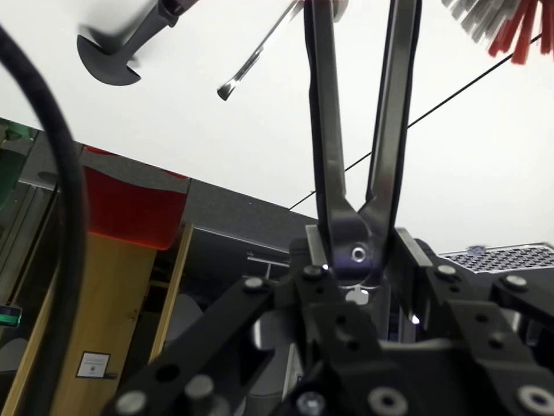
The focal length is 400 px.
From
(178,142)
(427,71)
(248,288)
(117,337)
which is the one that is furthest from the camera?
(117,337)

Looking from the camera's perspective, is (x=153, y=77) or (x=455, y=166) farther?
(x=455, y=166)

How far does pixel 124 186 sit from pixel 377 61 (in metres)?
1.506

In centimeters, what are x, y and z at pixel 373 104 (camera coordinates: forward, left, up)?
(60.4, -14.9, 15.8)

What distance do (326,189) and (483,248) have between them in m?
1.094

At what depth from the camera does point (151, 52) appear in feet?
1.910

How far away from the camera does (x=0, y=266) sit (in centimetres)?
341.9

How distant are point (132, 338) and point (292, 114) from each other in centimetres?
457.2

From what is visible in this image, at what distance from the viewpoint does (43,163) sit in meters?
3.203

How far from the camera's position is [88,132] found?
0.856m

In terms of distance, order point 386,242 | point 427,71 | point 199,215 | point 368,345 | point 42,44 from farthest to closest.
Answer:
1. point 199,215
2. point 42,44
3. point 427,71
4. point 386,242
5. point 368,345

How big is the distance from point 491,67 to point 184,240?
3.724m

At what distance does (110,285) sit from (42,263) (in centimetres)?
66.5

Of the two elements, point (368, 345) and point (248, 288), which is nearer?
point (368, 345)

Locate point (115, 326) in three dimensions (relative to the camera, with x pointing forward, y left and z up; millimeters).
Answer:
(4056, 1649, -1206)

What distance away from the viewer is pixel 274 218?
3.352 meters

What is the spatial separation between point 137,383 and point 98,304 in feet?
13.901

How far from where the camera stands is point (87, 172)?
68.28 inches

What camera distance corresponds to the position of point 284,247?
4079mm

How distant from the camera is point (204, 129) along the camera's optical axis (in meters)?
0.757

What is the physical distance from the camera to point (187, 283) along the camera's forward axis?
5188 millimetres

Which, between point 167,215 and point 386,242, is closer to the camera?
point 386,242

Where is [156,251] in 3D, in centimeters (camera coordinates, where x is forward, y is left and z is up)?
(467.6, 142.2, -50.7)
